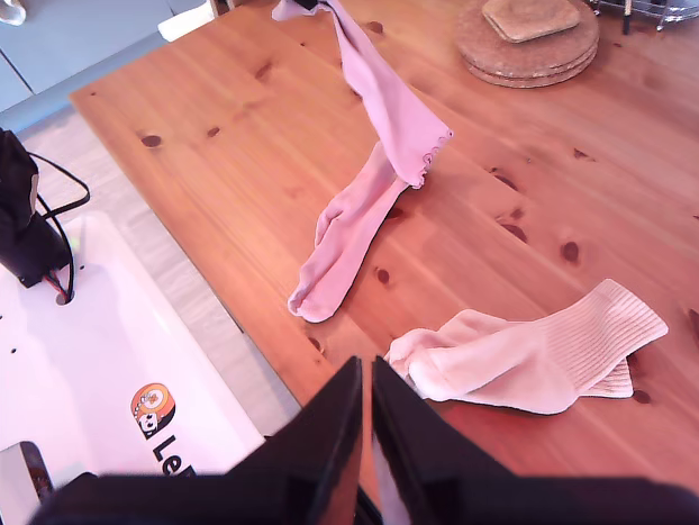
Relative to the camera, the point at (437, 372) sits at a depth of 37.6 centimeters.
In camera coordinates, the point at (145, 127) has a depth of 70.8 centimeters.
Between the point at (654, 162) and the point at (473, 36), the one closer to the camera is the point at (654, 162).
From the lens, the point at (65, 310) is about 52.6 centimeters away.
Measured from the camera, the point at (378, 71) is 47.7 centimeters away.
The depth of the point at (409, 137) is 50.7 centimeters.
